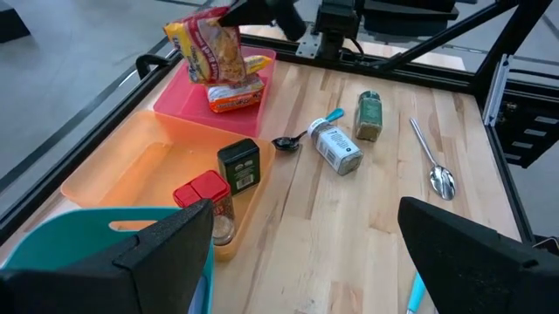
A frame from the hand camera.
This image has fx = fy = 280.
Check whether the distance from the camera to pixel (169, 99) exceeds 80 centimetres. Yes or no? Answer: No.
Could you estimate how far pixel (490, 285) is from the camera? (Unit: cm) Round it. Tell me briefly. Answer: The depth is 7 centimetres.
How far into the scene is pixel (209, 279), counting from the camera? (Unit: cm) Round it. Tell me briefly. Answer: Estimated at 30 centimetres.
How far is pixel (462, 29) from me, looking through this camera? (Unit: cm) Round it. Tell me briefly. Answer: The depth is 58 centimetres.
